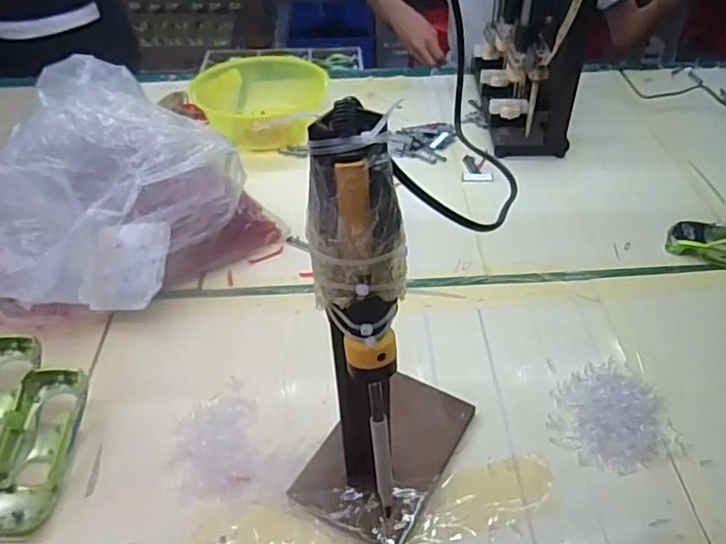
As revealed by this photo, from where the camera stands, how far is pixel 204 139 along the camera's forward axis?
0.499 meters

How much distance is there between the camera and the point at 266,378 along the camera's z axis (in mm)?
551

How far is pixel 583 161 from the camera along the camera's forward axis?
79.0 cm

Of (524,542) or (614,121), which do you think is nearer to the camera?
(524,542)

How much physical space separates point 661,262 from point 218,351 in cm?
50.6

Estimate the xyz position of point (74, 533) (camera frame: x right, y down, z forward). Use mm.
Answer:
(-223, 205, 456)

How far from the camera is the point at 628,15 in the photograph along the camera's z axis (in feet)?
3.766

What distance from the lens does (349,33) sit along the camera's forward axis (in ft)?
8.088

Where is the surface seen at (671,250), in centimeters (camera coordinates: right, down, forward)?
(36.2, -2.5, 64.2)

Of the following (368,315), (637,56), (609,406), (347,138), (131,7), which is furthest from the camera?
(637,56)

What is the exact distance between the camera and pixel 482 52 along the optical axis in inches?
36.91

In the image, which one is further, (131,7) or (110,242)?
(131,7)

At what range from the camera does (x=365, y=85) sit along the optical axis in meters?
0.946

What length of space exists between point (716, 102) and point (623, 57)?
177.8cm

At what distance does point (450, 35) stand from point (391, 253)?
1.244 m

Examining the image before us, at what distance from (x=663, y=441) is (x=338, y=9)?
2.408m

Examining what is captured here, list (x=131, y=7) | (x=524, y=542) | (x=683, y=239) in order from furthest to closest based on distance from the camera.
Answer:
(x=131, y=7), (x=683, y=239), (x=524, y=542)

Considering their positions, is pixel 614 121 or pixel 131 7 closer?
pixel 614 121

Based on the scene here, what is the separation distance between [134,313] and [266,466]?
241 mm

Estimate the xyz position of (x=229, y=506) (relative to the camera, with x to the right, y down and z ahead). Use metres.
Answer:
(-0.106, 0.189, 0.462)

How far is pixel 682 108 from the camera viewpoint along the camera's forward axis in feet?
2.765

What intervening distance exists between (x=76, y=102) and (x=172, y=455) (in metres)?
0.305

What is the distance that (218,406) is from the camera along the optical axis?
0.528 m
